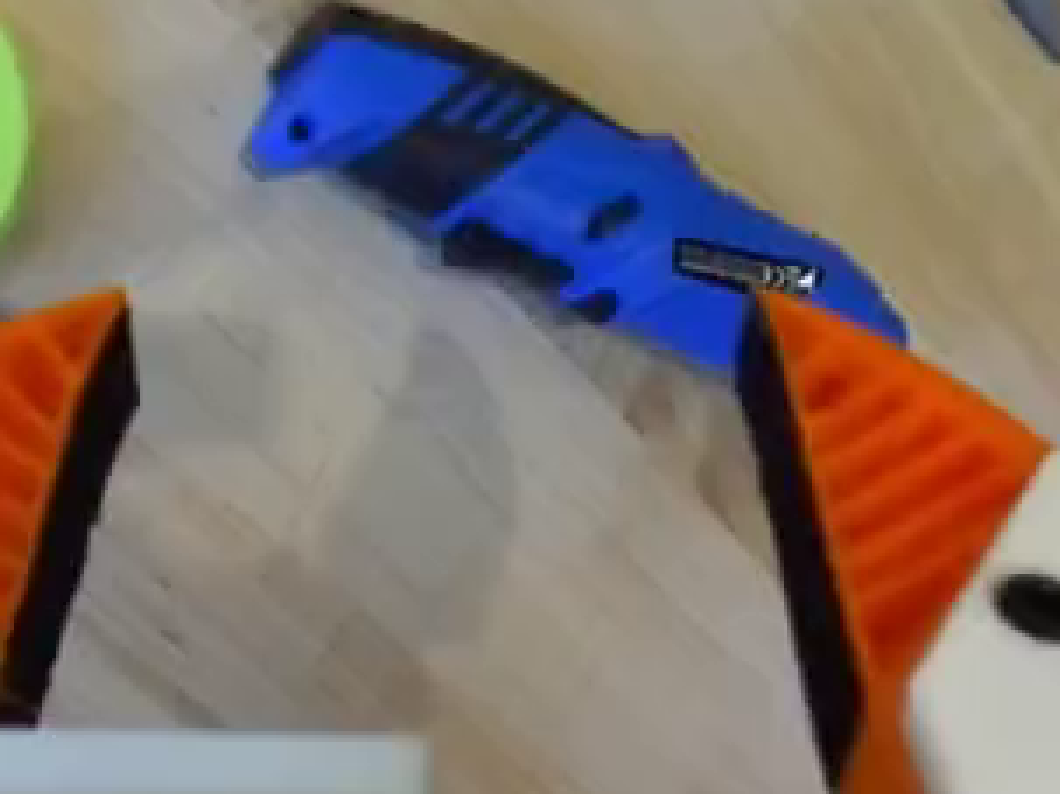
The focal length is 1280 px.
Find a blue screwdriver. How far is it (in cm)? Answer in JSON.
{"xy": [575, 208], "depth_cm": 31.4}
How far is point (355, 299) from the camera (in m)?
0.33
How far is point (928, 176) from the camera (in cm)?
43.8
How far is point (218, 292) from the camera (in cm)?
31.5
